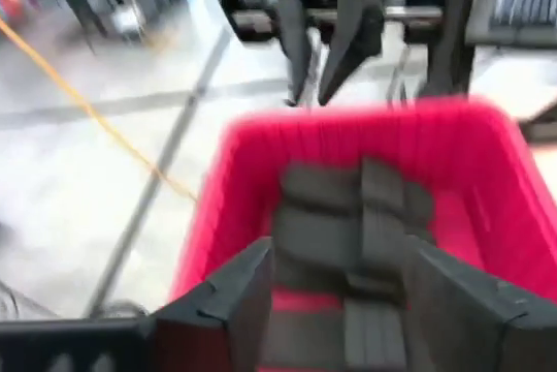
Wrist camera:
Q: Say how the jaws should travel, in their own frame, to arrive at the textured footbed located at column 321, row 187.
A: right: 0.012 meters / down: 0.130 meters / forward: 0.424 meters
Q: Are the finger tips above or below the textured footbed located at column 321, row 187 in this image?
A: below
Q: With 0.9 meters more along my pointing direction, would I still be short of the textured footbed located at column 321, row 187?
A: no
